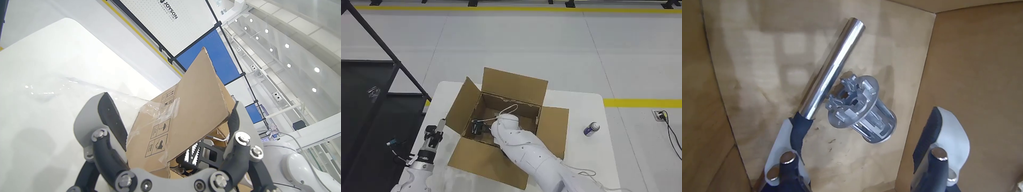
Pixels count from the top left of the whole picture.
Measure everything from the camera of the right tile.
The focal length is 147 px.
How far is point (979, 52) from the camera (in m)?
0.134
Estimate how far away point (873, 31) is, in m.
0.151
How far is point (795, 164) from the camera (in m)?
0.080
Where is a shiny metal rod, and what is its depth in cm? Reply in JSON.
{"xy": [831, 69], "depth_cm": 13.8}
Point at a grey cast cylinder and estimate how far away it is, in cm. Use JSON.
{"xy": [862, 109], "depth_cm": 13.1}
